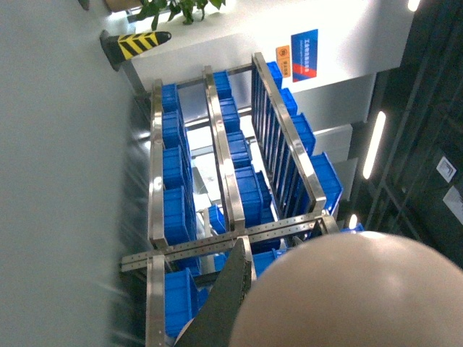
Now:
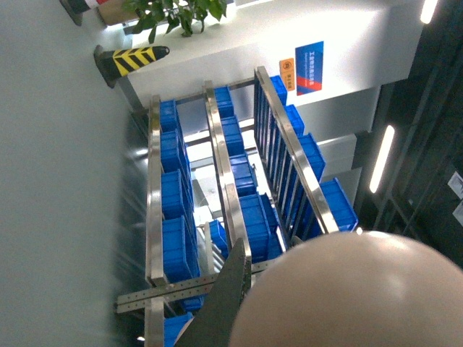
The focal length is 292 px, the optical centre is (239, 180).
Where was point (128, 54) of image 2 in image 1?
[132, 38]
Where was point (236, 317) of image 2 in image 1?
on the gripper
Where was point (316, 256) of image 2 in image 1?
on the gripper
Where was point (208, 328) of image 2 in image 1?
on the gripper
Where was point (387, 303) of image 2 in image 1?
on the gripper
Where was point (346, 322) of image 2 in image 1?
on the gripper
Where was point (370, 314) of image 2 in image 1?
on the gripper
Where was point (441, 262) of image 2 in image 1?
on the gripper
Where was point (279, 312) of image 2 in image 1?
on the gripper
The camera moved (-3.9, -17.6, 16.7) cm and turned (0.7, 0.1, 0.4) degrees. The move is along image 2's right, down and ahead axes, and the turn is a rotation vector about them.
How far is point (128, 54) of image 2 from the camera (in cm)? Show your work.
Match in image 1: (132, 38)
Lens distortion: small
With the camera's turn undone = (132, 38) rotated by (-0.7, -0.1, -0.4) degrees = (131, 43)
Parallax in y = 43 - 54 = -11 px
Pixels from centre = 43 - 180 = -137 px
Depth = (focal length · move down - pixels from centre · move ahead) / parallax = (292 · (-17.6) - (-137) · 16.7) / (-11) = (-5139.2 - (-2287.9)) / (-11) = -2851.3 / (-11) = 259.2 cm
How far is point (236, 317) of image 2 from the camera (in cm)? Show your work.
Match in image 1: it moves with the camera, so can't triangulate
Estimated depth ≈ 7.6 cm
